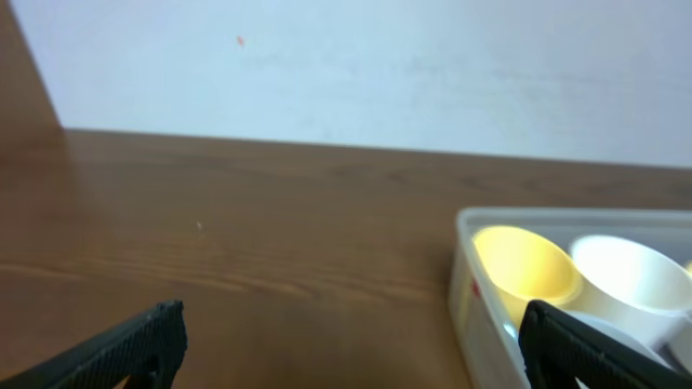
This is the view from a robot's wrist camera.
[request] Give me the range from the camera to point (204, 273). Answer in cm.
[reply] 34.8 centimetres.
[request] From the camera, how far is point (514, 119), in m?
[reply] 0.575 metres.
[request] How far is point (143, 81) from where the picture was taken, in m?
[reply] 0.590 metres.
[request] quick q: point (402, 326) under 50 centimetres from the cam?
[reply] Yes.
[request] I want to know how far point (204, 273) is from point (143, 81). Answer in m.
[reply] 0.417 metres.
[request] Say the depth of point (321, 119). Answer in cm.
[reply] 59.8 centimetres.
